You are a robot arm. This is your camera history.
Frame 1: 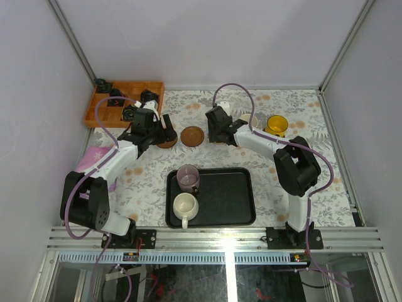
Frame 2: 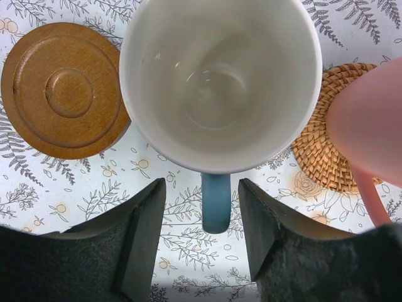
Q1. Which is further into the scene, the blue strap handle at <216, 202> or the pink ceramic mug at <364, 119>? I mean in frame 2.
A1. Looks like the pink ceramic mug.

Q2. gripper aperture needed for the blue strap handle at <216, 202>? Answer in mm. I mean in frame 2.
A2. I'd estimate 13 mm.

